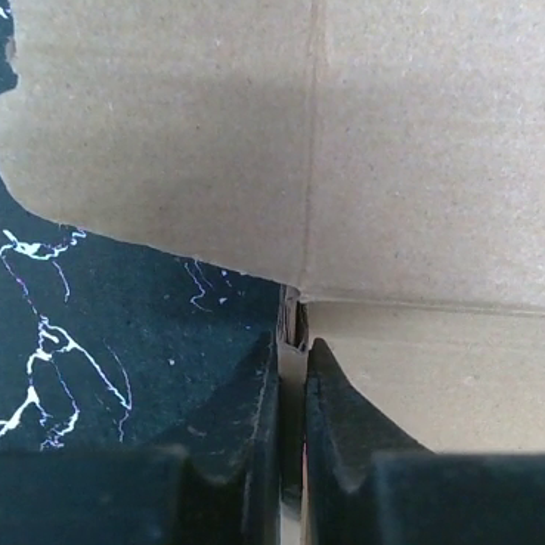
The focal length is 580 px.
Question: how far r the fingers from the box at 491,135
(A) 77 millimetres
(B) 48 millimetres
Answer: (A) 77 millimetres

